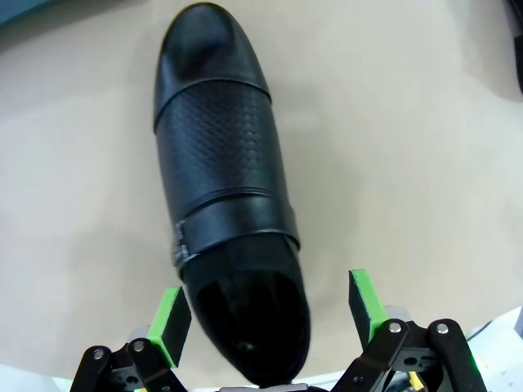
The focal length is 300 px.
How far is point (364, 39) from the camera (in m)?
0.211
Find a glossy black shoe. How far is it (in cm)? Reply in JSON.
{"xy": [237, 245], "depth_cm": 14.8}
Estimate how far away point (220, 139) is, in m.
0.165
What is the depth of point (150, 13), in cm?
19.4
